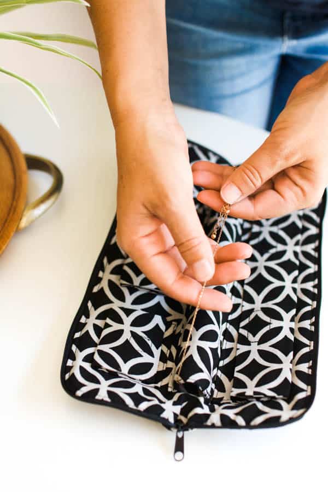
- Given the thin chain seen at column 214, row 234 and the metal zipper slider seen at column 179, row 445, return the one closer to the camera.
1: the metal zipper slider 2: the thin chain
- 1
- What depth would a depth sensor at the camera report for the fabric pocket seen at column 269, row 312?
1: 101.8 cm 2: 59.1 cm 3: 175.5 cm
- 2
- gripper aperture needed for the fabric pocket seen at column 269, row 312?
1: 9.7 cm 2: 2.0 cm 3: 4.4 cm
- 3
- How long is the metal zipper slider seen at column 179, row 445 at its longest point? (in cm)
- 2.5 cm.
